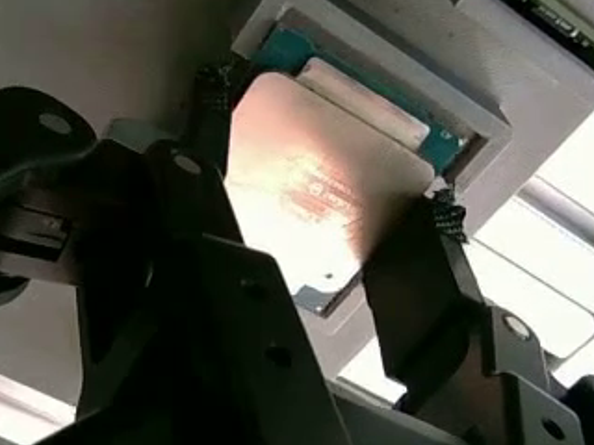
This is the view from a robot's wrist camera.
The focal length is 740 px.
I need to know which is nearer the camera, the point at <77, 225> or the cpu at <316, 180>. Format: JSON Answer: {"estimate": "point at <77, 225>"}
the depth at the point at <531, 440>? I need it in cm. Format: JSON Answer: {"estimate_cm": 8.9}
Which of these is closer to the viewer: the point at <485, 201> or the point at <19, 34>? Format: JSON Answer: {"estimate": "point at <19, 34>"}
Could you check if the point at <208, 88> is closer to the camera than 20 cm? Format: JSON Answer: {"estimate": true}
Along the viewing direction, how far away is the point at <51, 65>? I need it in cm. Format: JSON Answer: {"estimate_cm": 15.3}
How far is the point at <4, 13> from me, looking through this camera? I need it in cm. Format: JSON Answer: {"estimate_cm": 14.6}
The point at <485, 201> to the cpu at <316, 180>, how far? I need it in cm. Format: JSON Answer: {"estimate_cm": 4.8}
